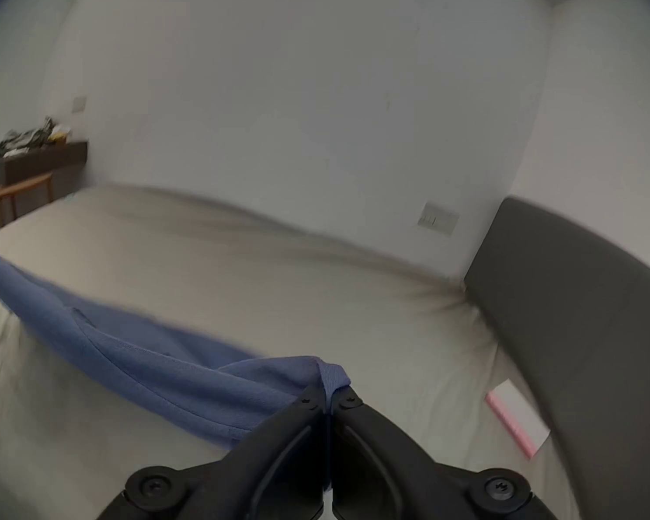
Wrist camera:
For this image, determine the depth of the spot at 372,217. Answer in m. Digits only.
1.062

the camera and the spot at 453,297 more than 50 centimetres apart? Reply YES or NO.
YES

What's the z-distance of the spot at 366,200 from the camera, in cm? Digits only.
103.5

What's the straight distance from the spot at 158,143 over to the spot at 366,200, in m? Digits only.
1.053

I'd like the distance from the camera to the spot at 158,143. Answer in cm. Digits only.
96.2

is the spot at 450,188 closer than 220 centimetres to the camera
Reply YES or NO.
YES

